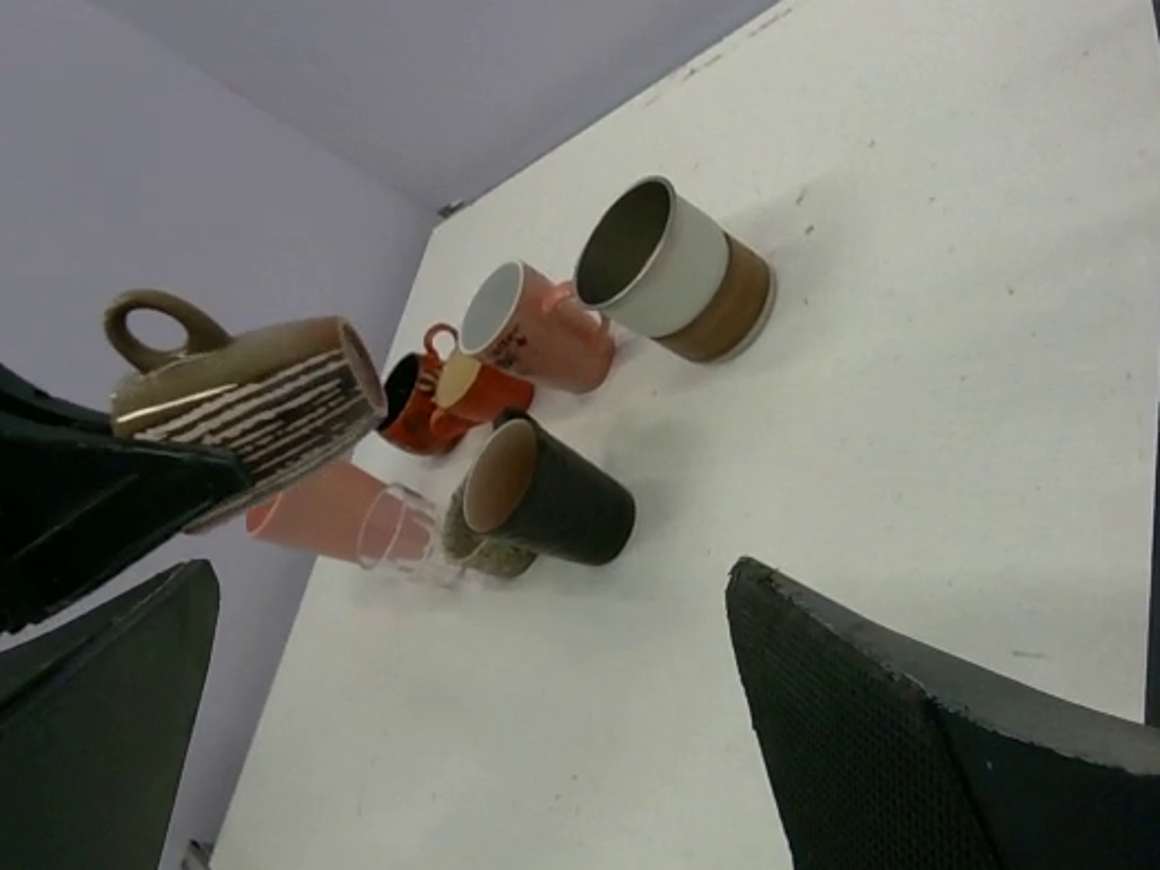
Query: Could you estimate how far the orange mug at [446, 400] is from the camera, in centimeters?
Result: Around 63 cm.
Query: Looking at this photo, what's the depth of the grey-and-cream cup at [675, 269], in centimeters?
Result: It's roughly 43 cm from the lens.
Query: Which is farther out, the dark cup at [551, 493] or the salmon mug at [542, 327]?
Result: The salmon mug lies farther out.
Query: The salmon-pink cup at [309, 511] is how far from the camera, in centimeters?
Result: Estimated at 64 cm.
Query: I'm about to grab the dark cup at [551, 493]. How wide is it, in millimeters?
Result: Somewhere near 58 mm.
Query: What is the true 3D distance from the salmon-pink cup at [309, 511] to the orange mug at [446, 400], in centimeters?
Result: Somewhere around 13 cm.
